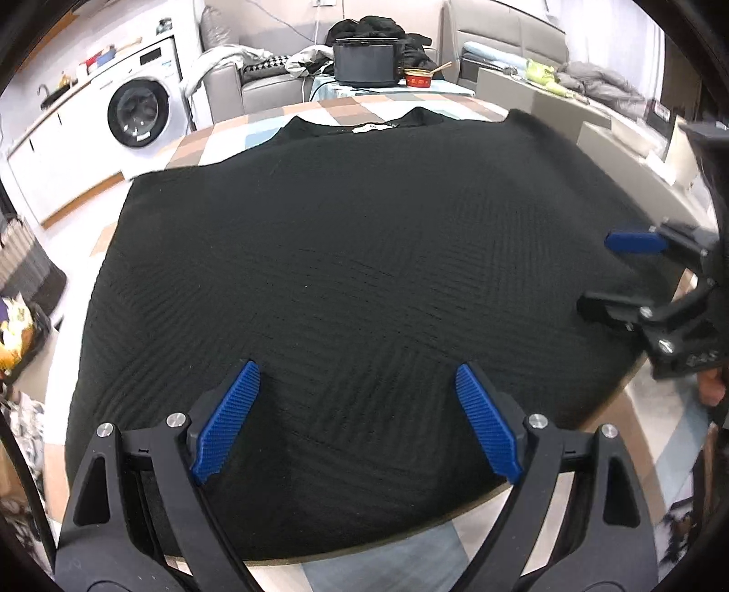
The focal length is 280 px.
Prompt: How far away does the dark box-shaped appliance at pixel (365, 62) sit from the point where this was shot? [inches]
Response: approximately 33.1 inches

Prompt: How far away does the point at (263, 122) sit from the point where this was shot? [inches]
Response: approximately 15.1 inches

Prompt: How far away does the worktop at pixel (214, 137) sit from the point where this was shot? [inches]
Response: approximately 14.4 inches

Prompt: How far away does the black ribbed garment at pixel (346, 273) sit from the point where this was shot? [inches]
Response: approximately 6.1 inches

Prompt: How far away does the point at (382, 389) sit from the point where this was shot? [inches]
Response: approximately 4.5 inches

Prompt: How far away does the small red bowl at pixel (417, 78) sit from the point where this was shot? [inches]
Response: approximately 36.6 inches

